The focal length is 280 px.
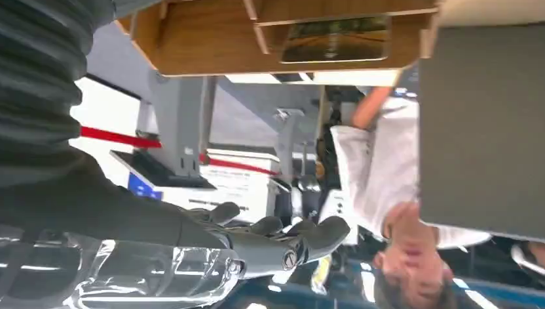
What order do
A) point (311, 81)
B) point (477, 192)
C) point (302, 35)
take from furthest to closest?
point (311, 81) > point (477, 192) > point (302, 35)

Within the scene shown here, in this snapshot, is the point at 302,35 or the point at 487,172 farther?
the point at 487,172

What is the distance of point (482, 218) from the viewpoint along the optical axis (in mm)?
247

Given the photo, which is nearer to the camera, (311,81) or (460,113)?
(460,113)

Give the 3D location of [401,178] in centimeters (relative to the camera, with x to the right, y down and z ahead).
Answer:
(38.5, 7.0, 84.2)

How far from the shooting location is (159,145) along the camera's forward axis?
135.1 centimetres

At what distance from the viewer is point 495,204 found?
251mm

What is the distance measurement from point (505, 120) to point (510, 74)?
0.195 feet

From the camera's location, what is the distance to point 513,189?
254 millimetres

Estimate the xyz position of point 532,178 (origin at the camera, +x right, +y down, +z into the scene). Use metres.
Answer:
(0.235, 0.021, 0.255)

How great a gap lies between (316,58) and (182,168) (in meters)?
1.28

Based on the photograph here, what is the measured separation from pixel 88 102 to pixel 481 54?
3640 mm

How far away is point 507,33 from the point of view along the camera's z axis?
1.066 feet

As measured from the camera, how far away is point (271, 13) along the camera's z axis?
6.97 inches

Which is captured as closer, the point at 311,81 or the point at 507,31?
the point at 507,31

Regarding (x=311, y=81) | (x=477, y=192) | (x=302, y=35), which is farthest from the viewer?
(x=311, y=81)

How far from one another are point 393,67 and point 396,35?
2.2 centimetres

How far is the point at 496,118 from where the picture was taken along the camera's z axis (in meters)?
0.28

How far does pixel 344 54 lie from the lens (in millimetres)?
153

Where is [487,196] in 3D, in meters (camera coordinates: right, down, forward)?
(0.195, 0.038, 0.255)

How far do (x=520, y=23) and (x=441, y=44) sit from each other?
9.0 centimetres

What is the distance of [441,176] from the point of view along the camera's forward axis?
10.66 inches

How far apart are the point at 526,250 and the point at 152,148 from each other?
256.8 cm
